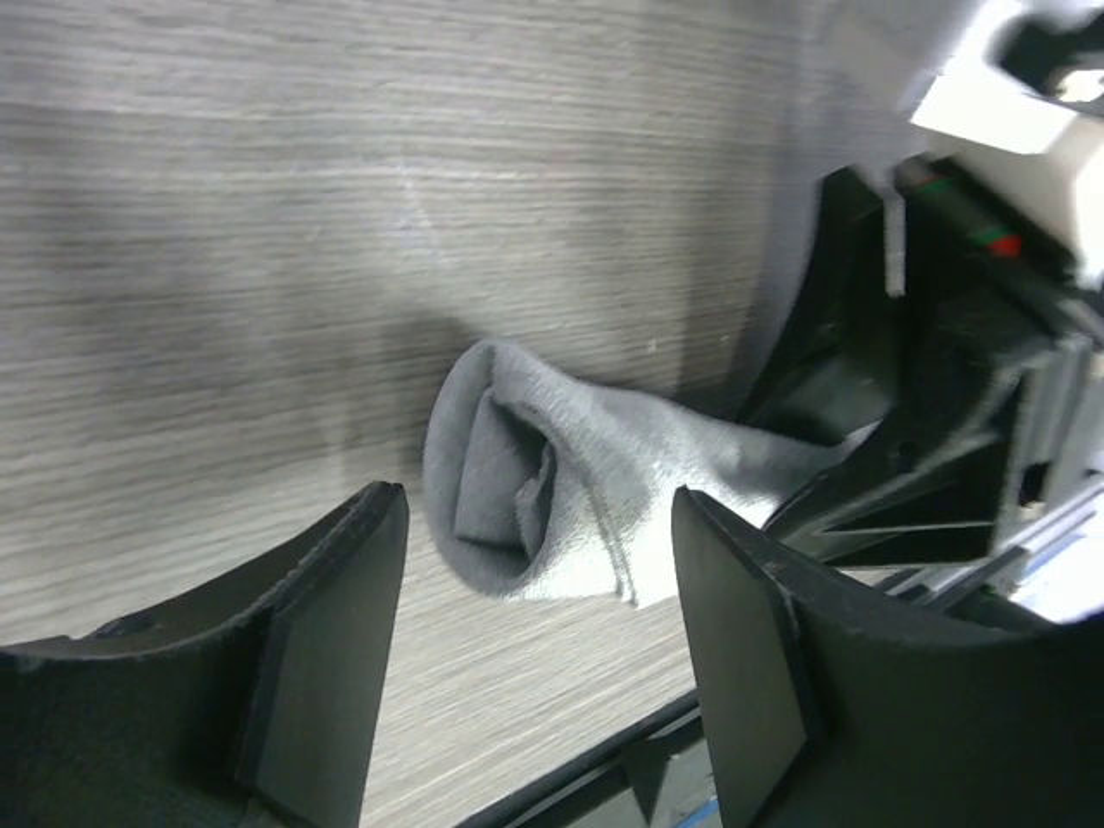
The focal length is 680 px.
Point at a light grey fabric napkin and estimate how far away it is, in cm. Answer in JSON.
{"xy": [554, 473], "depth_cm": 17.7}
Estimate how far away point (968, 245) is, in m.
0.15
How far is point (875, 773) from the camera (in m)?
0.06
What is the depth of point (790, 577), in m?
0.09
